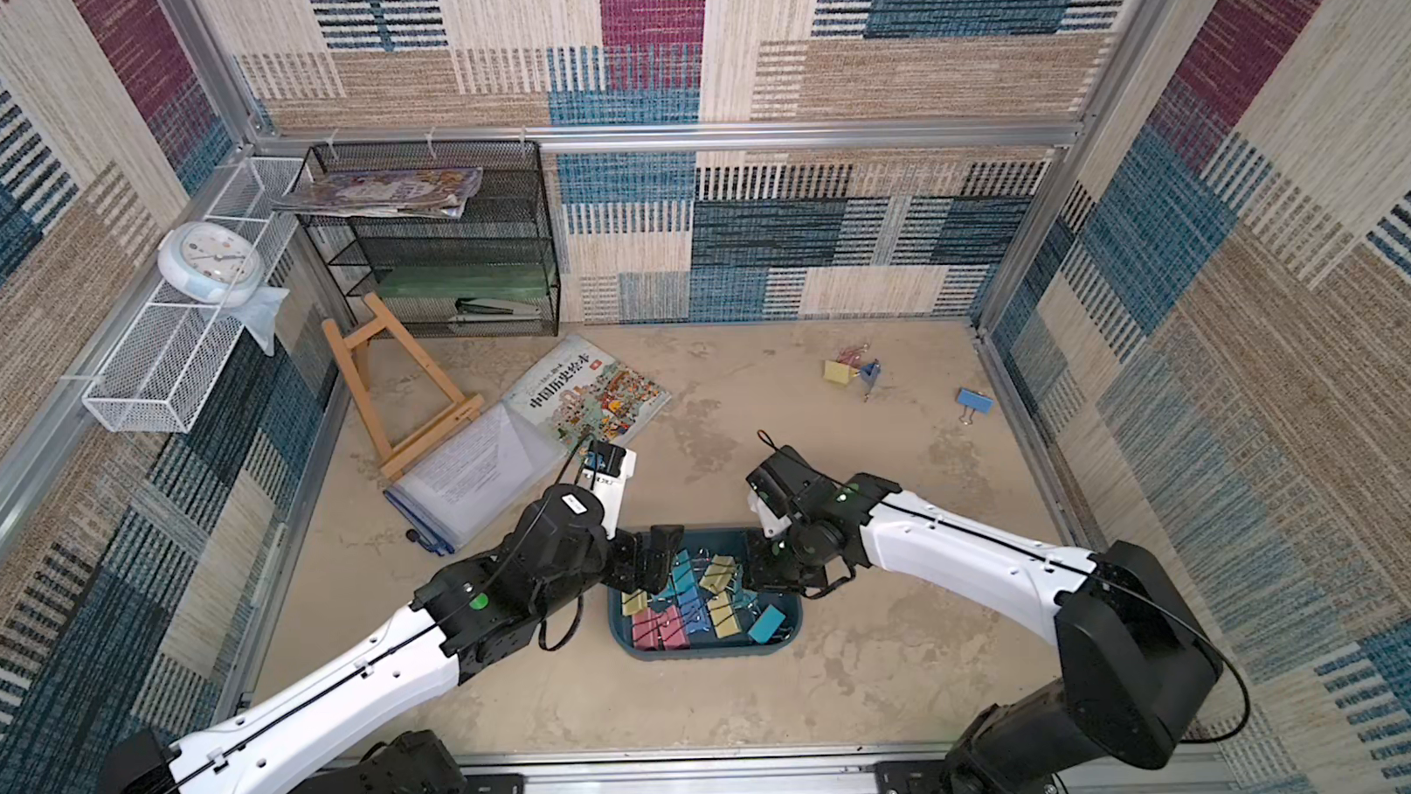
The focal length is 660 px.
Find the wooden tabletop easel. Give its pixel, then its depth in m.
(394, 464), 0.992 m
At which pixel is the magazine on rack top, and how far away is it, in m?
(443, 192), 0.885 m
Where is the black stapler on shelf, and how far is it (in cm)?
(466, 305), 112.4 cm
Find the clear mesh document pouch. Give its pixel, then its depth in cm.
(456, 497), 100.5 cm
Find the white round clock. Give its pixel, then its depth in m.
(227, 266), 0.772 m
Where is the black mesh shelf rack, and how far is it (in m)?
(487, 269), 1.105 m
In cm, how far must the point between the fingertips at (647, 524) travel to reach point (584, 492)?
18.8
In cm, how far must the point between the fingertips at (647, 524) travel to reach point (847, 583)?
22.4
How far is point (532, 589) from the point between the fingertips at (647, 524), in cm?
22.9
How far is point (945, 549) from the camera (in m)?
0.544
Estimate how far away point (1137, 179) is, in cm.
88.1
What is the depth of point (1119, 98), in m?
0.906
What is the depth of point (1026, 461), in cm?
104.9
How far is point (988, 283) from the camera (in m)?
1.202
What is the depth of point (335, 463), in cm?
104.5
